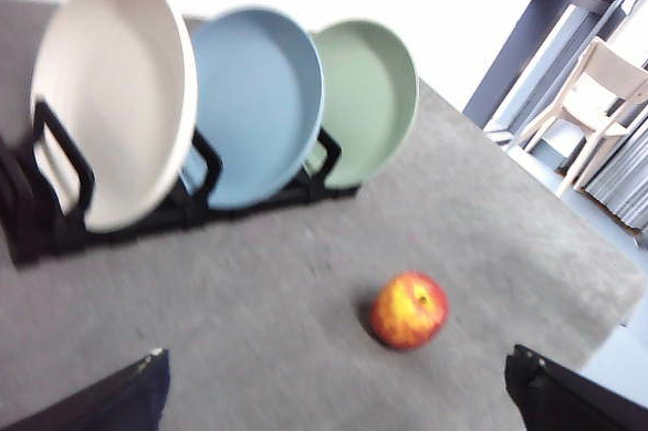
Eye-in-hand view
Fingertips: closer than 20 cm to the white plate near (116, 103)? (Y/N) N
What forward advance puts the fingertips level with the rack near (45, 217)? I'd say 11.2 in.
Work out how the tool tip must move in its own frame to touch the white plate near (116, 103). The hand-frame displacement from the fingertips to the white plate near (116, 103) is 7.8 in to the left, 1.9 in up and 13.8 in forward.
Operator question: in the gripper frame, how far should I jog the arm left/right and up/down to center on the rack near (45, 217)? In the end effector's frame, pointing the fingers straight at the rack near (45, 217) calls for a shift of 9.5 in to the left and 1.5 in down.
